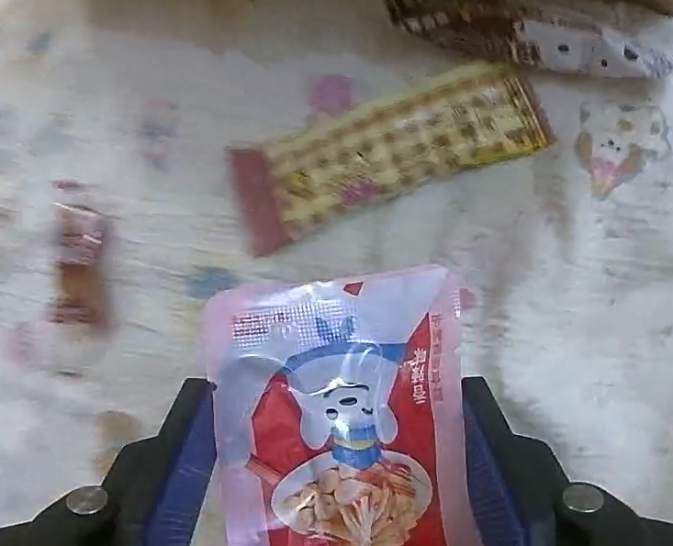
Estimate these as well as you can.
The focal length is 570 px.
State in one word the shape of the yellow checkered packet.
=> Rectangular
Find the depth of point (73,351). Use centimeters. Reply in plain English.
=> About 21.6 cm from the camera.
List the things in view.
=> Pink-and-red snack pouch, yellow checkered packet, small brown packet, partly visible brown-and-white package, gripper jaws, pale patterned surface
Can you estimate how far point (431,139) is from point (392,5), in centimeters? Reply in plain English.
=> About 5.6 cm.
Tell me: the spot seen at (357,509) or point (543,404), which is nearer the camera? Reply in plain English.
=> The spot seen at (357,509) is closer.
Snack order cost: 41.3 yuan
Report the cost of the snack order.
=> 41.3 yuan
Please tell me the depth of point (166,297) as seen from the camera. Use centimeters. Reply in plain English.
=> That's 20.4 cm.
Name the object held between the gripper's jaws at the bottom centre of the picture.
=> Snack pouch with a cartoon dog
